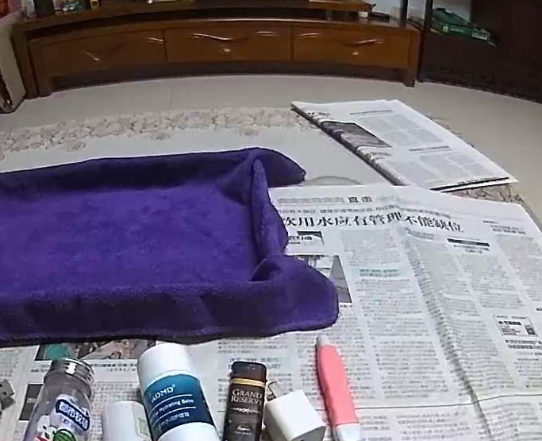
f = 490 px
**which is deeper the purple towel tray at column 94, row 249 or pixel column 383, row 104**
Pixel column 383, row 104, it's more distant.

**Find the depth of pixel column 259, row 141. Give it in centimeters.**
The camera is 61.1cm from pixel column 259, row 141.

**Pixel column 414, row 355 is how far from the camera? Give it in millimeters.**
332mm or so.

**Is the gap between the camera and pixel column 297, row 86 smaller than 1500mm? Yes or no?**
No

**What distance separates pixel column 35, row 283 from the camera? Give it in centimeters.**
The depth is 36.9cm.

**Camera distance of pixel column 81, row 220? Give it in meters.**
0.444m or so.

